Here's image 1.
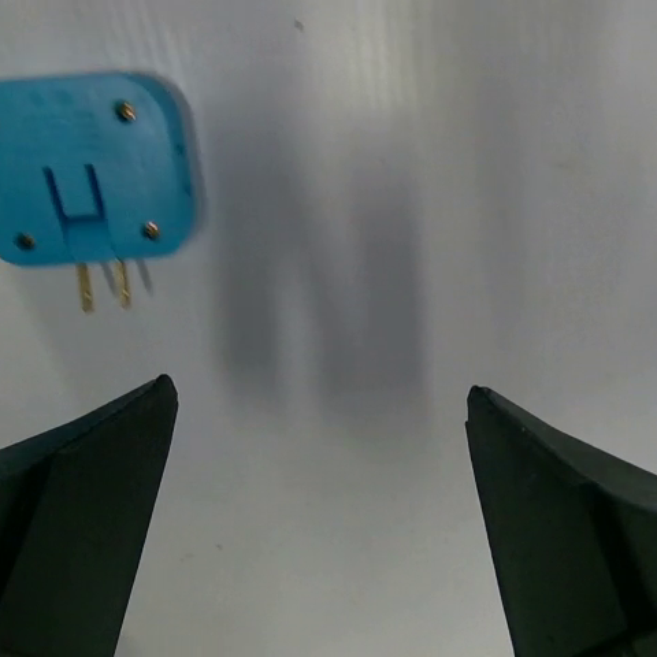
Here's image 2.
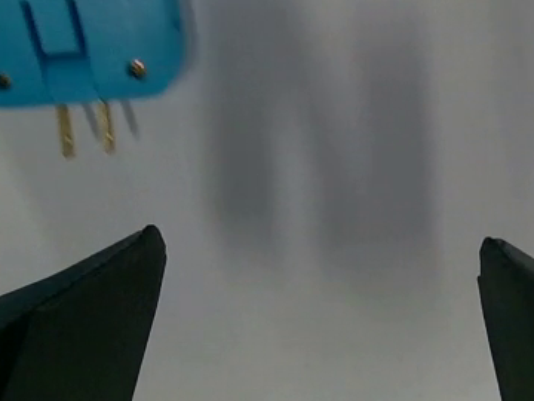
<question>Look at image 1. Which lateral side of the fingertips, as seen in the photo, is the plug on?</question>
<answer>left</answer>
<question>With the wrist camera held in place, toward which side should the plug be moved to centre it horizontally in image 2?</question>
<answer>right</answer>
